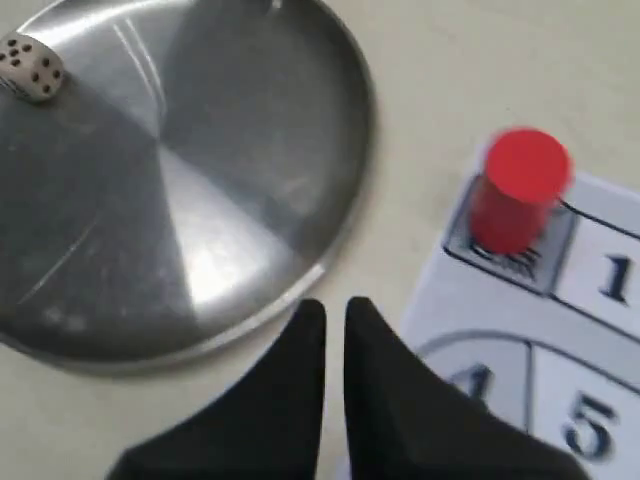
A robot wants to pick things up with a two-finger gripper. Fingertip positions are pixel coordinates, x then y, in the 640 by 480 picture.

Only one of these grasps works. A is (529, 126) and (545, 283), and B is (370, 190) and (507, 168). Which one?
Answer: A

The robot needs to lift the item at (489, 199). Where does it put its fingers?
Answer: [[451, 174], [573, 226]]

